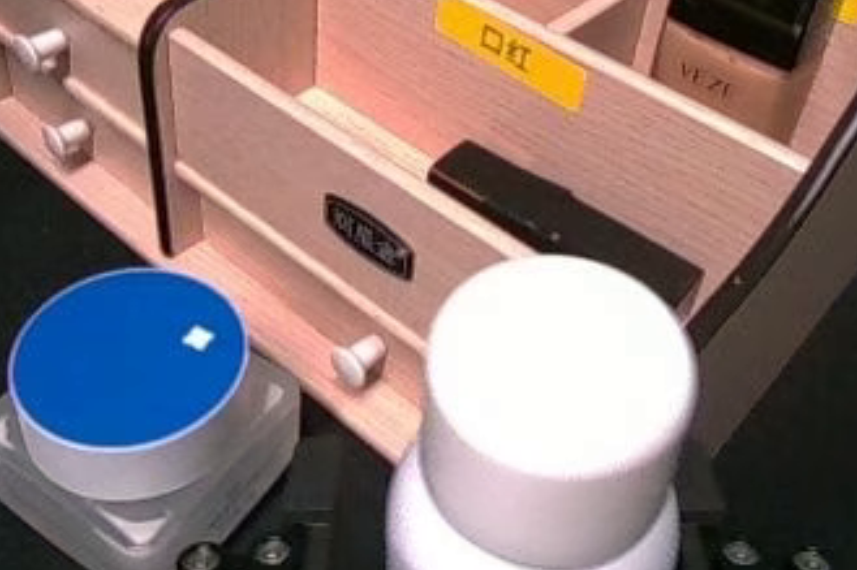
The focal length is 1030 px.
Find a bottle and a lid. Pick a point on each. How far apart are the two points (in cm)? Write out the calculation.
Bottle: pixel (530, 527), depth ≈ 11.9 cm
Lid: pixel (558, 407), depth ≈ 11.9 cm
Gap across the image ≈ 1.5 cm
Depth gap = 11.9 - 11.9 = 0.0 cm
Straight-line distance = √(gap across the image² + depth gap²) = √(1.5² + 0.0²) = 1.5 cm
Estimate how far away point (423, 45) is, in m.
0.295
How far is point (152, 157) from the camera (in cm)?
30.2
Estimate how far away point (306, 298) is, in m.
0.301
